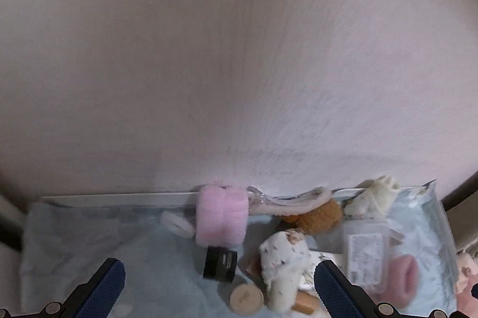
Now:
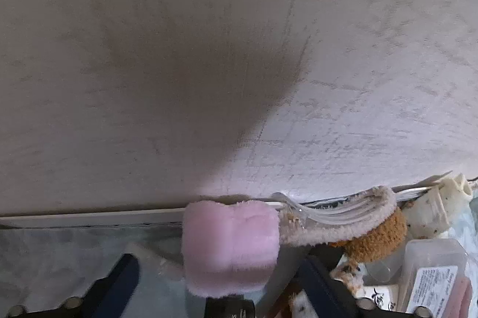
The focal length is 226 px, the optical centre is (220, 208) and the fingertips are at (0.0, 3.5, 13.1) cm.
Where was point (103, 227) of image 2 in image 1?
[140, 206]
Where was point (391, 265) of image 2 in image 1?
[334, 238]
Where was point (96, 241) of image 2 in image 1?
[135, 218]
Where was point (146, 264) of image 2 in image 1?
[168, 229]
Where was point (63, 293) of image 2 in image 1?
[103, 255]
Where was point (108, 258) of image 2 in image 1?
[143, 227]
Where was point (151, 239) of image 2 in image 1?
[173, 212]
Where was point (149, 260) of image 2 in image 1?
[171, 226]
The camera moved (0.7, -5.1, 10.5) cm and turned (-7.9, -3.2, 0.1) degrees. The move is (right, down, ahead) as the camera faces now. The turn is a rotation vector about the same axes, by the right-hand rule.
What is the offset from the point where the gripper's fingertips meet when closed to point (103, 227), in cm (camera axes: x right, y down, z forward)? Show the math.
Match in image 1: (140, 206)
Lens distortion: significant, but it mostly cancels in the depth
Without the rotation = (140, 206) rotated by (7.9, 3.2, -0.1) degrees = (153, 175)
Disparity in y = 175 - 227 = -52 px
Pixels from centre = 175 - 208 = -33 px
Depth = (focal length · move down - pixels from centre · move ahead) / disparity = (226 · (-5.1) - (-33) · 10.5) / (-52) = (-1152.6 - (-346.5)) / (-52) = -806.1 / (-52) = 15.5 cm
Right of the camera ≈ -8.9 cm
Down from the camera ≈ 1.4 cm
Offset = (right, down, depth) - fingertips = (-8.9, 1.4, 15.5) - (0.0, 3.5, 13.1) = (-8.9, -2.1, 2.4) cm
Between the fingers? no
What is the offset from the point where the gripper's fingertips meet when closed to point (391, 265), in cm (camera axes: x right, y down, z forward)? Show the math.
Match in image 1: (334, 238)
Lens distortion: too large to triangulate
Depth by eye ≈ 15.1 cm
Right of the camera ≈ 15.0 cm
Down from the camera ≈ 5.0 cm
Offset = (right, down, depth) - fingertips = (15.0, 5.0, 15.1) - (0.0, 3.5, 13.1) = (15.0, 1.5, 2.0) cm
Between the fingers? no
